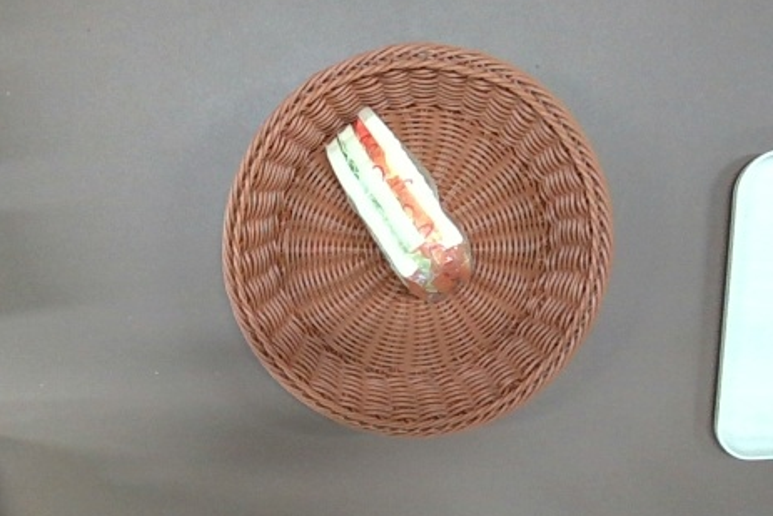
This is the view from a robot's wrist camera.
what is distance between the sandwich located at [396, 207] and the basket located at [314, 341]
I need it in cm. Approximately 15.5 cm
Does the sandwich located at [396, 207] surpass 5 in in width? Nope
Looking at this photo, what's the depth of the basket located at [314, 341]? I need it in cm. Approximately 54.5 cm
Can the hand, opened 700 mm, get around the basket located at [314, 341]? Yep
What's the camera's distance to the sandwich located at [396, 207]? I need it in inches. Approximately 17.1 in
